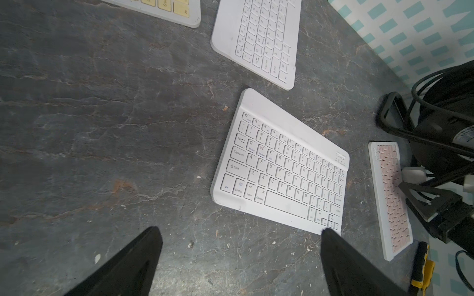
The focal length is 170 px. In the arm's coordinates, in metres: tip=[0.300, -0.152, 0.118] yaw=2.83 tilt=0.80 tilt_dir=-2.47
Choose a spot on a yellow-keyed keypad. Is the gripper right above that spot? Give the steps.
Yellow-keyed keypad: pixel (181, 10)
Where the gripper would land: (192, 206)
Gap right in the picture ≈ -0.024 m
Gap up in the picture ≈ 0.218 m
Picture right, in the arm's axes = (cos(yaw), sin(yaw)) = (cos(2.83), sin(2.83)) = (-0.952, 0.307)
Picture up, in the arm's axes = (-sin(yaw), cos(yaw)) = (-0.307, -0.952)
Move = gap right × picture right + gap up × picture up = -0.024 × (-0.952, 0.307) + 0.218 × (-0.307, -0.952) = (-0.044, -0.215) m
Target = tip + move = (0.300, -0.152) + (-0.044, -0.215) = (0.256, -0.367) m
Length of the move = √((-0.044)² + (-0.215)²) = 0.219 m
Lined up (within 0.02 m)? 0.219 ≥ 0.02, so no
